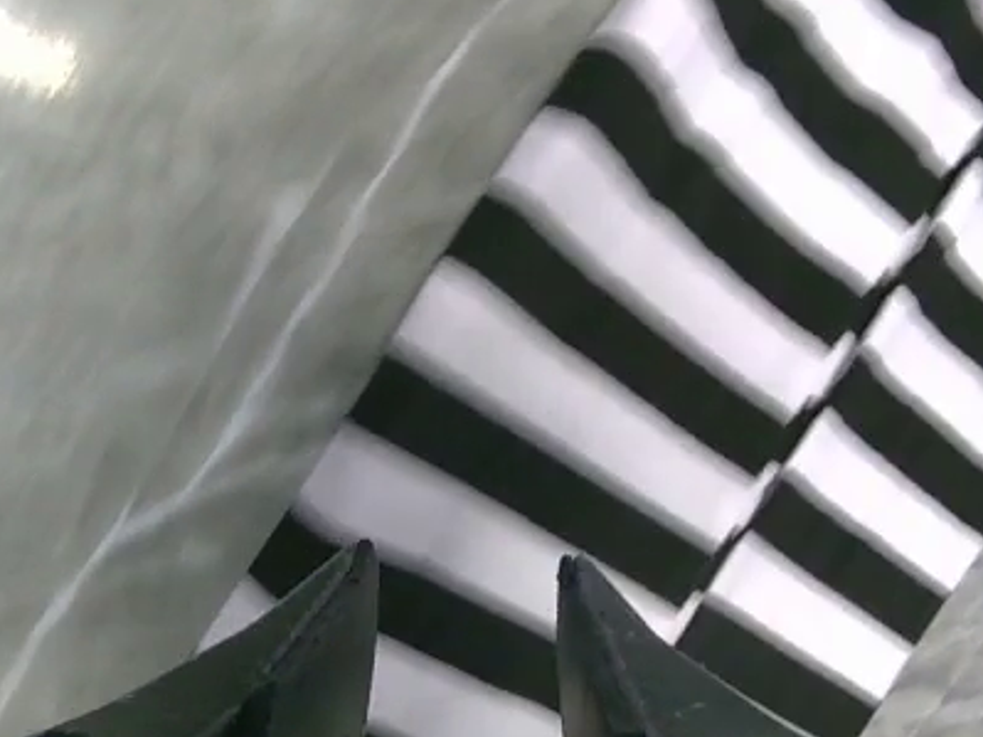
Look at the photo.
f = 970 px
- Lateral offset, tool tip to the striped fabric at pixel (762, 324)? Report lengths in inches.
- Right 2.8 inches.
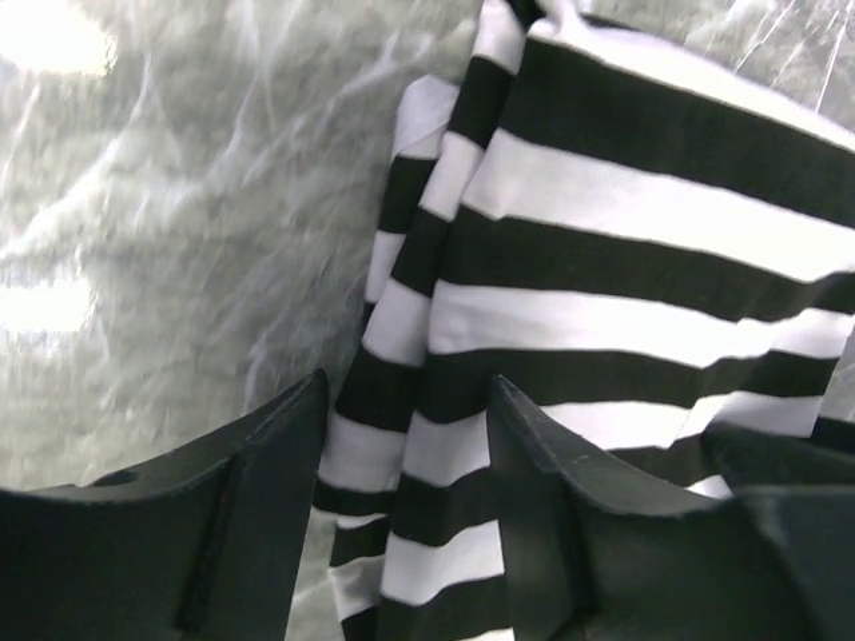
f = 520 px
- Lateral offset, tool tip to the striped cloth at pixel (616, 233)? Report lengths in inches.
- Right 2.2 inches.
